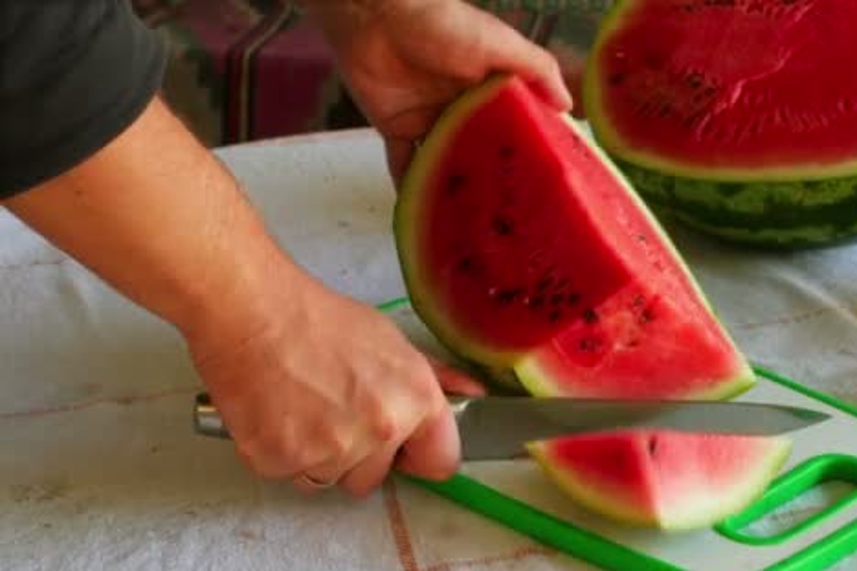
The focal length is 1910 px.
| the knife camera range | 96.6 cm. |
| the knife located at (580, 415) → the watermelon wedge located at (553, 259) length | 9.6 cm. |
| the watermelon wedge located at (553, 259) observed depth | 101.7 cm. |
